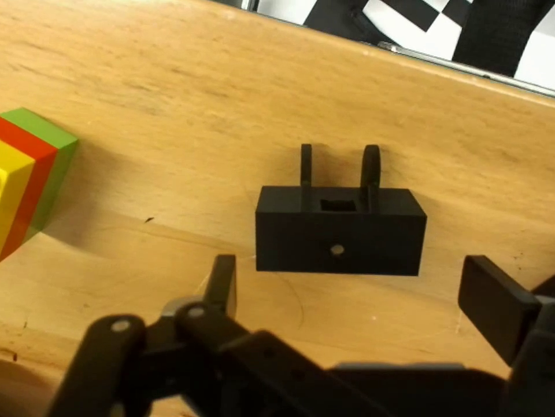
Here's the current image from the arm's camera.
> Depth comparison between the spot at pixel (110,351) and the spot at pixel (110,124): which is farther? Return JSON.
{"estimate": "spot at pixel (110,124)"}
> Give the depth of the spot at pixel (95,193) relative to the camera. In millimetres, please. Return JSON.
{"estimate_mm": 229}
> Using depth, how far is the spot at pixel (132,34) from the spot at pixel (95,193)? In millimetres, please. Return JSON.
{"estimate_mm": 86}
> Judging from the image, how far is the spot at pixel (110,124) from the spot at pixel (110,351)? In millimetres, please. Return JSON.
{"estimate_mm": 147}
